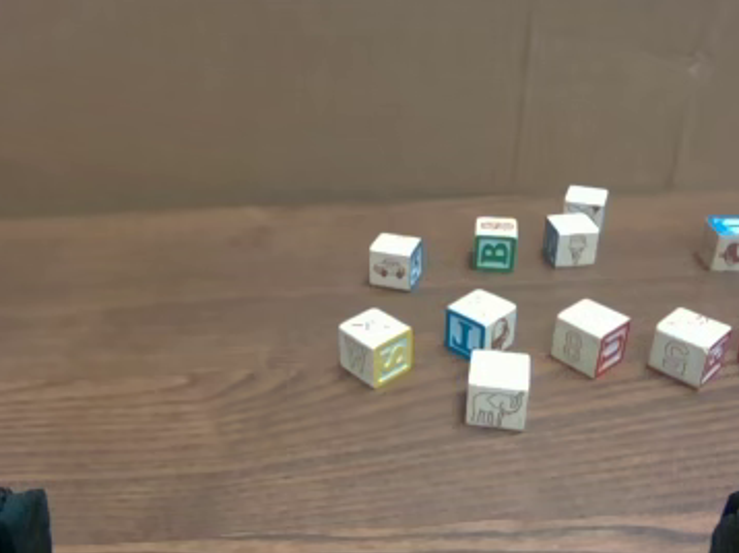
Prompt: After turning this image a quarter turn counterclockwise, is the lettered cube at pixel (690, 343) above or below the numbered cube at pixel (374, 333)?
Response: above

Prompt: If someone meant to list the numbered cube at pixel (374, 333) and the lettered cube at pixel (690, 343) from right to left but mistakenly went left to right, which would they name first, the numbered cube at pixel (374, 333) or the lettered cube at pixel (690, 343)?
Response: the numbered cube

